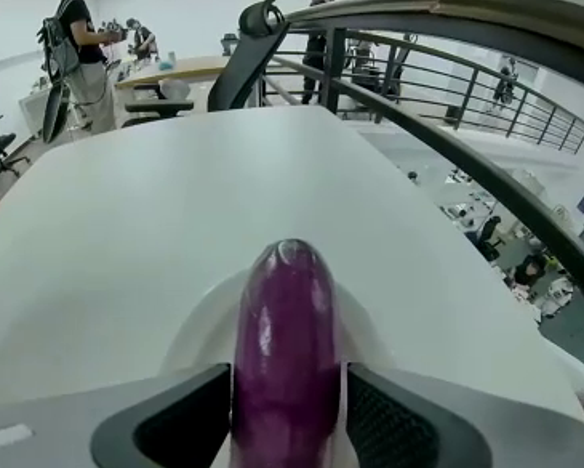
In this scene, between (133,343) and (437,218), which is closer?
(133,343)

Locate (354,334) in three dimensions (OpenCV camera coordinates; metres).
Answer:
(0.041, 0.065, 0.146)

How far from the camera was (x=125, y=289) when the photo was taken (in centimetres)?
16.3

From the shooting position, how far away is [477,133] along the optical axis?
3024 millimetres

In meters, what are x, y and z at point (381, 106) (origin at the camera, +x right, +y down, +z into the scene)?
(0.202, -0.290, 0.498)

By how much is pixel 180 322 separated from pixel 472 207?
5661 millimetres

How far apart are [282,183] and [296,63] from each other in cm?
99.3

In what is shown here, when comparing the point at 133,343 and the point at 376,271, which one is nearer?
the point at 133,343

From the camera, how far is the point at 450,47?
3.75 meters

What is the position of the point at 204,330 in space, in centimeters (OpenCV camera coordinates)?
(-5.8, 6.3, 14.4)

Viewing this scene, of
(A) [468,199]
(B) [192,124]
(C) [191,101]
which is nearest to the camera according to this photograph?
(B) [192,124]

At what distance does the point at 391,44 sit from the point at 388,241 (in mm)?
2636

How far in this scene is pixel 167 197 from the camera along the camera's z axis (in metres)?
0.25

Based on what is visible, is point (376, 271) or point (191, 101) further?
point (191, 101)

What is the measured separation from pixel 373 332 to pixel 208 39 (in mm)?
7925

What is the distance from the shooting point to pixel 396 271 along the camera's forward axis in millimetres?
184

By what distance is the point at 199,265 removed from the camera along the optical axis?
0.18 metres

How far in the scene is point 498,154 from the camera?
10.243 feet

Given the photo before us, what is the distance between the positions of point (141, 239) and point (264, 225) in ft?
0.38

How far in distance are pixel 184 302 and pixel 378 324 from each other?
0.14 m

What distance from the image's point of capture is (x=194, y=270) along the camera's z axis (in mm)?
179

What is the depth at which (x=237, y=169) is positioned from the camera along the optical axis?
0.948ft

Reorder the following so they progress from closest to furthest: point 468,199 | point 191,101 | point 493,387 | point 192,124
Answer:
1. point 493,387
2. point 192,124
3. point 191,101
4. point 468,199
